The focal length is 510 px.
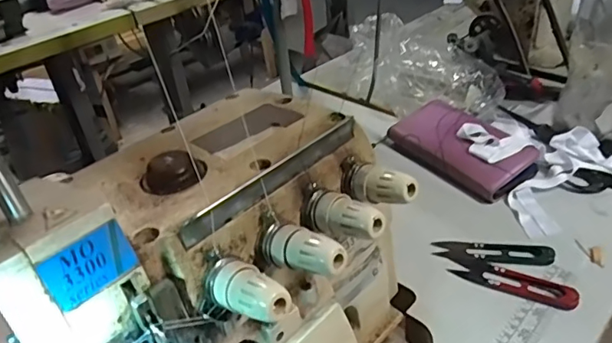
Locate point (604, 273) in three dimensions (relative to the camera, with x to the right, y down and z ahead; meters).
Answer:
(0.254, 0.087, 0.435)

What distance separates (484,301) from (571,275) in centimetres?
8.4

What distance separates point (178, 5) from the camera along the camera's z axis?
51.65 inches

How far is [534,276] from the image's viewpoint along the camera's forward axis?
0.438 m

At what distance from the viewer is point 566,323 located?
39.8 centimetres

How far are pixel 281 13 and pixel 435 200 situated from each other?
31.5 centimetres

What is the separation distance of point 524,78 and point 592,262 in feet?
1.167

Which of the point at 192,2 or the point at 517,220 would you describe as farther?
the point at 192,2

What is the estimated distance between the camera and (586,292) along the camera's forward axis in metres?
0.417

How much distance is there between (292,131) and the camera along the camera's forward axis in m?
0.303

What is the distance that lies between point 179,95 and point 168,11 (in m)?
0.310

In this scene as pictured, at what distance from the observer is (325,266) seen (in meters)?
0.240

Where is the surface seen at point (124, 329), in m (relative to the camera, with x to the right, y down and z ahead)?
(-0.078, 0.068, 0.219)

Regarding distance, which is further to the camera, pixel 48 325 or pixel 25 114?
pixel 25 114

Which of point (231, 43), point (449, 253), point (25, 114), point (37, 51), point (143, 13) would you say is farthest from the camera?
point (25, 114)

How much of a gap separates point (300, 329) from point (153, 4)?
1.185 metres

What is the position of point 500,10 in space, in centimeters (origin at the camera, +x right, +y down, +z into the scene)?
(29.6, -24.6, 77.8)

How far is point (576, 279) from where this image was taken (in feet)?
1.423

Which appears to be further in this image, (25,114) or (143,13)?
(25,114)

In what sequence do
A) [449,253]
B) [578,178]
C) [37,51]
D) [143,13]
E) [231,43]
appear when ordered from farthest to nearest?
1. [231,43]
2. [143,13]
3. [37,51]
4. [578,178]
5. [449,253]

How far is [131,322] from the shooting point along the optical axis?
220 mm

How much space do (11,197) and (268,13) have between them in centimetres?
50.2

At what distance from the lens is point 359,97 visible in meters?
0.751
